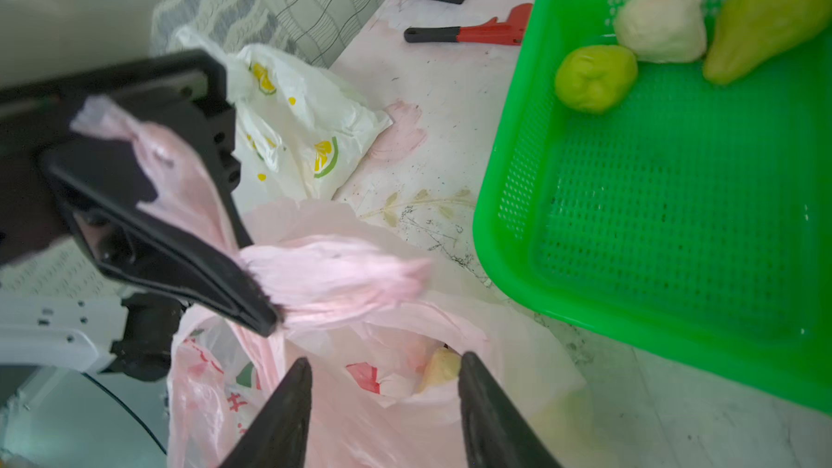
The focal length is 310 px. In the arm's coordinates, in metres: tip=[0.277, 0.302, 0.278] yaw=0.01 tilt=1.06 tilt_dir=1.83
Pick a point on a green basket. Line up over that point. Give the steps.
Green basket: at (653, 227)
Where the gripper would land: (495, 391)
Offset right in the picture ~ 0.166 m
Offset up in the picture ~ 0.123 m
Picture right, in the arm's axes = (cos(yaw), sin(yaw)) = (cos(0.01), sin(0.01)) = (1.000, 0.010)
Picture up, in the arm's axes = (-sin(yaw), cos(yaw)) = (-0.010, 1.000)
Move = offset right * picture right + offset up * picture up = 0.166 * (1.000, 0.010) + 0.123 * (-0.010, 1.000) = (0.165, 0.125) m
New position = tip + move = (0.277, 0.302) + (0.165, 0.125) = (0.442, 0.427) m
Length of the move = sqrt(0.165**2 + 0.125**2) = 0.207 m
Already lined up (within 0.02 m)? 0.207 >= 0.02, so no
